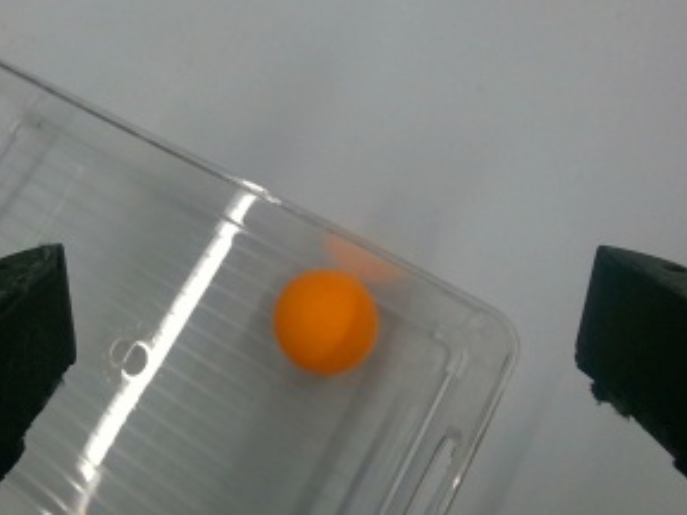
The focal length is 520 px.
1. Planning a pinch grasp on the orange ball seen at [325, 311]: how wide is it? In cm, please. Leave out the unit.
3.8
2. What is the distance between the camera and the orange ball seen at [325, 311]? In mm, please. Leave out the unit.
187
